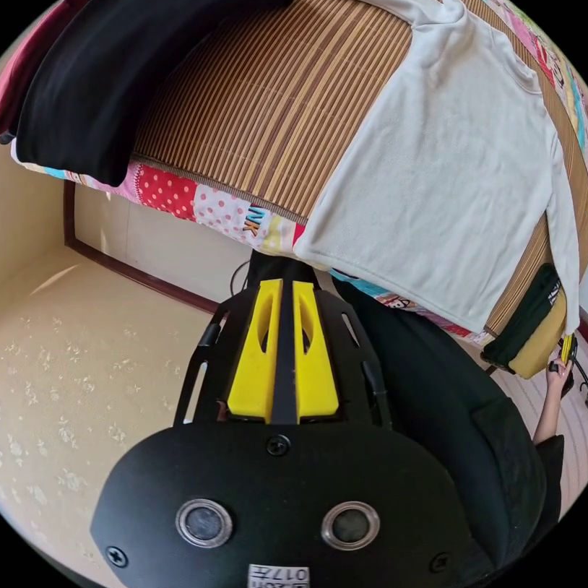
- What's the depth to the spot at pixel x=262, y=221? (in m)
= 0.306
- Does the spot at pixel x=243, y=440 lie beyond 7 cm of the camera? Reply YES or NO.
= NO
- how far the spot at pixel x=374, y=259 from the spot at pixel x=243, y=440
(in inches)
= 13.2
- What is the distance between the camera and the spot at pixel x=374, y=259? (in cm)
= 32.9
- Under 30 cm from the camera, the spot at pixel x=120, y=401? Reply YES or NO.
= NO
